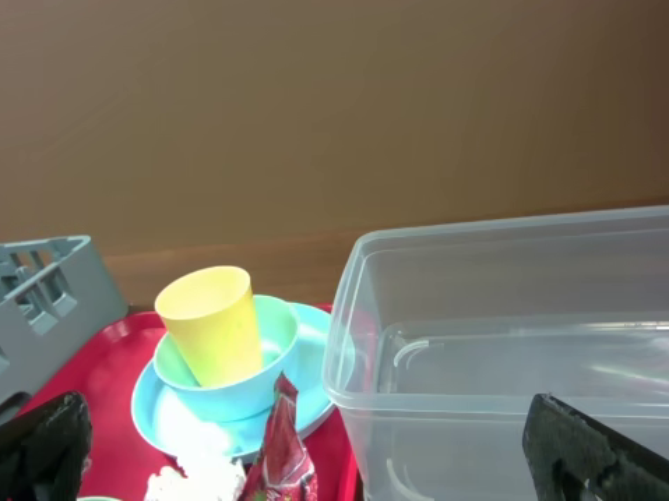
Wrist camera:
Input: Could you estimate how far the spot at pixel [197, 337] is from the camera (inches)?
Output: The camera is 12.6 inches from the spot at pixel [197, 337].
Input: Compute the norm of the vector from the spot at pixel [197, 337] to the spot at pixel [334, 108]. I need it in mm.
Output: They're about 354 millimetres apart.
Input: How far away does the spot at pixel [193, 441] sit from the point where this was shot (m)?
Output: That's 0.322 metres.
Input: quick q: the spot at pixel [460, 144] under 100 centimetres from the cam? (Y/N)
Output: Y.
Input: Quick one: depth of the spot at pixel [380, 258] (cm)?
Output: 36.2 centimetres, roughly.
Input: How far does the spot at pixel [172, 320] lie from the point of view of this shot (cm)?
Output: Somewhere near 31.5 centimetres.
